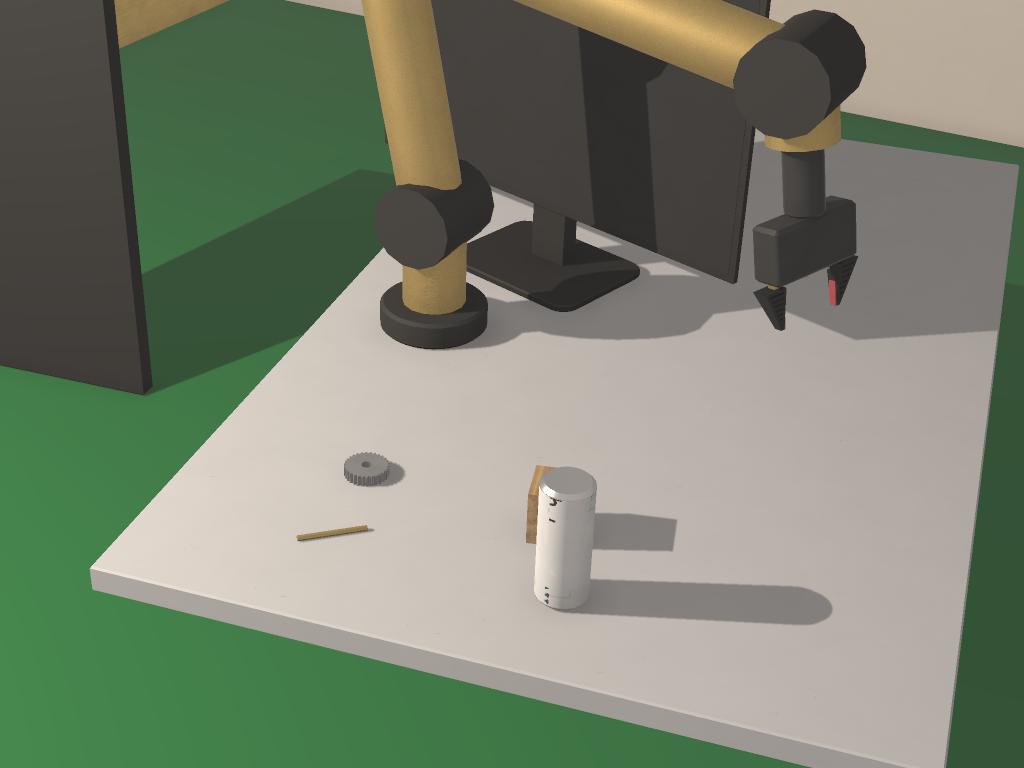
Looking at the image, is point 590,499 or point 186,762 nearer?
point 590,499

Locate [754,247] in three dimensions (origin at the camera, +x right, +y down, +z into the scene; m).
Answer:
(0.253, -0.142, 1.638)

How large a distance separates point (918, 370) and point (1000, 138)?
2529 mm

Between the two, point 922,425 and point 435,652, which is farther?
point 922,425

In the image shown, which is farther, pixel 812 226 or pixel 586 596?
pixel 812 226

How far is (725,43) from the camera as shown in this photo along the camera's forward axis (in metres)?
1.574

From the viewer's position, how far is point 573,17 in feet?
5.398

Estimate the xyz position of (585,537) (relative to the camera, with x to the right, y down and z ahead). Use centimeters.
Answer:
(6.8, 14.2, 145.3)

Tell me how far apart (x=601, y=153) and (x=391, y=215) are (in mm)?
289

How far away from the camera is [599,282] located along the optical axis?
205.6 cm

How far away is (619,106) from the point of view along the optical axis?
75.16 inches

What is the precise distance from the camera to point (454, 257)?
6.183ft

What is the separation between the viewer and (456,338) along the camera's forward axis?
6.258 ft

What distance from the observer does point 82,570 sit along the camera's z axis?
99.25 inches

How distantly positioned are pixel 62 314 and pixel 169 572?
1538mm

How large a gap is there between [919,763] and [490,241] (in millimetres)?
1036

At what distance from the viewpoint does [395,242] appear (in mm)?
1864
